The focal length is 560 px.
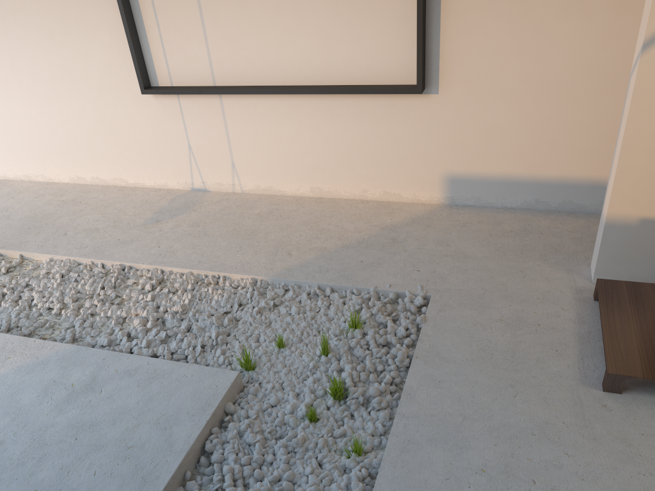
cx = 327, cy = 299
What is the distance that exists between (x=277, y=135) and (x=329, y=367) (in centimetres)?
199

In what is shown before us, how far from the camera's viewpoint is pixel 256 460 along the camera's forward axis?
215cm

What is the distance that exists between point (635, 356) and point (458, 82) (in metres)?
1.90

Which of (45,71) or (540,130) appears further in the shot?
(45,71)

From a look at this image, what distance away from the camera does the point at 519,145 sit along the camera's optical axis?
3433 millimetres

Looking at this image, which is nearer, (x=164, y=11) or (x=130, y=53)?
(x=164, y=11)

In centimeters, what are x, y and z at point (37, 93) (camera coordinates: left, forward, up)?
(222, 432, 157)

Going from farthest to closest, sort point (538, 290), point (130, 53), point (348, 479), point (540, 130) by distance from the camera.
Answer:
point (130, 53)
point (540, 130)
point (538, 290)
point (348, 479)

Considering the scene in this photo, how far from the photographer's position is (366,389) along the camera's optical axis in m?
2.44

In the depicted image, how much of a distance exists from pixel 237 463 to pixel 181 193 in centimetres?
275

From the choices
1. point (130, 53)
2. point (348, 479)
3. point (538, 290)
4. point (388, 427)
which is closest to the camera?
point (348, 479)

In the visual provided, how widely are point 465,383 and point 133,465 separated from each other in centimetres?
136

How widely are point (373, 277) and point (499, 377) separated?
989 mm

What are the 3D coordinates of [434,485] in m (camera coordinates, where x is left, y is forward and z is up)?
(-0.37, 1.98, -0.66)

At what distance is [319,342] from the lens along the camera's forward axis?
272cm

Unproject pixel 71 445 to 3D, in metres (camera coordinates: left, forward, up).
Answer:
(1.00, 2.20, -0.57)

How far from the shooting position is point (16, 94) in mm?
4386

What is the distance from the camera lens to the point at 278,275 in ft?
10.6

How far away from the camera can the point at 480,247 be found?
3.30 meters

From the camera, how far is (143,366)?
2567 mm

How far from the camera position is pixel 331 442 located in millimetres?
2205

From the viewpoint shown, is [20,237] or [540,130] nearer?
[540,130]

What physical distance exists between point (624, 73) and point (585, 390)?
1.85 metres
